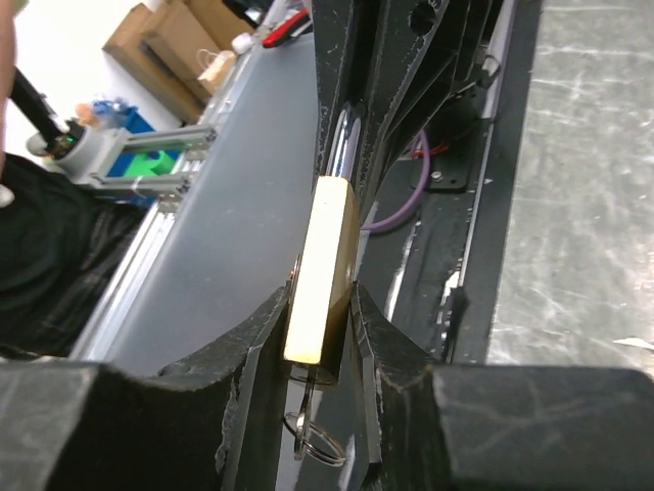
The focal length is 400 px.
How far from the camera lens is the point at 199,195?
0.71 m

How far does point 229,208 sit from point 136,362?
0.877 ft

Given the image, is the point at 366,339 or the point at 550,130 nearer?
the point at 366,339

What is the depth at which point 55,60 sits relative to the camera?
1907 mm

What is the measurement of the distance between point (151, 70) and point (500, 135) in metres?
2.18

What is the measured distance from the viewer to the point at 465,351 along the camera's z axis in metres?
0.39

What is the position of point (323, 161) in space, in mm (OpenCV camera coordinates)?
(-4, -31, 150)

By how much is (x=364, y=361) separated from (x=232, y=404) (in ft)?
0.09

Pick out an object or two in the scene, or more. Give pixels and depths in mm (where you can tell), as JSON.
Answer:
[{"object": "padlock", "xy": [323, 261], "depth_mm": 122}, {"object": "shackle", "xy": [343, 153], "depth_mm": 145}, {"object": "wire ring", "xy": [312, 438]}]

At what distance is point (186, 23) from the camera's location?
2139 mm

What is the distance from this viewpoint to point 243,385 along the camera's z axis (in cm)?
7.6

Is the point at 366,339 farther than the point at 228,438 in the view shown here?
Yes

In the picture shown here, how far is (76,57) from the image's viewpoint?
1969 mm

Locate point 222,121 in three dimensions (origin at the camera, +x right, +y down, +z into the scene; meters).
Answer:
(-0.224, -0.244, 0.800)

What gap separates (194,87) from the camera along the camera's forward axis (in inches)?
90.68

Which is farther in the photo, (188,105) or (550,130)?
(188,105)

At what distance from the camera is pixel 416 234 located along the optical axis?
47.5cm

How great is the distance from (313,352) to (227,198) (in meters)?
0.59
